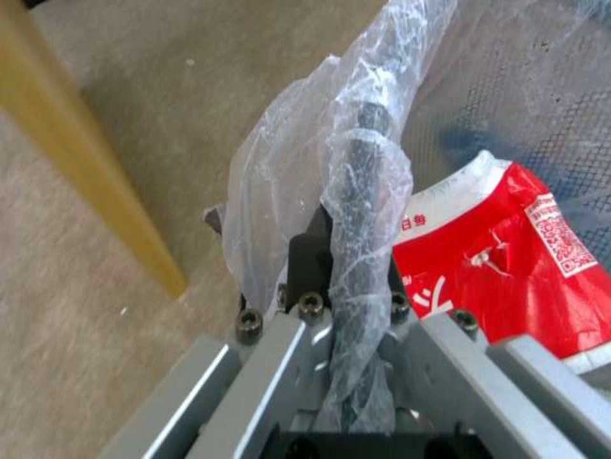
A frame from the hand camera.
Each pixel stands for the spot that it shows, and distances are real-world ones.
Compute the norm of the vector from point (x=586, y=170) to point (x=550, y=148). 2.0cm
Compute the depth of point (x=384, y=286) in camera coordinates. 9.5cm
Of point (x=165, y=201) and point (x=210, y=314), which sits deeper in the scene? point (x=165, y=201)
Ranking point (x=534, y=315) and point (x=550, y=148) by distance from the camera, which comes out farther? point (x=550, y=148)
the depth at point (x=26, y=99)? 18.9cm
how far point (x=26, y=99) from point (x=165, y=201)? 26.6cm
